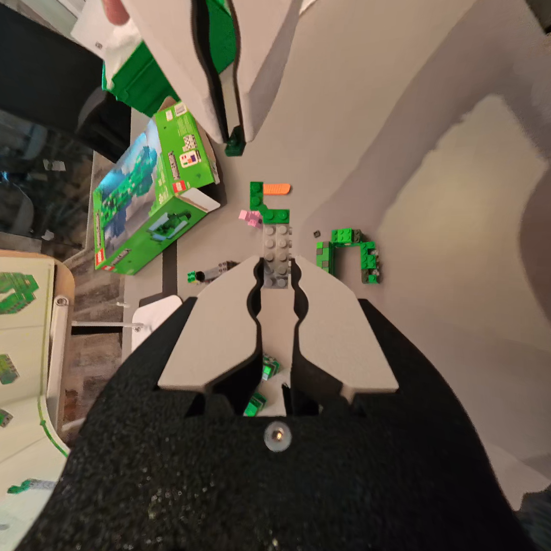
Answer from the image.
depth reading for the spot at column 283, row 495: 0.042 m
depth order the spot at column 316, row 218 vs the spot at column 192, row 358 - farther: the spot at column 316, row 218
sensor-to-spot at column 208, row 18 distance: 0.089 m
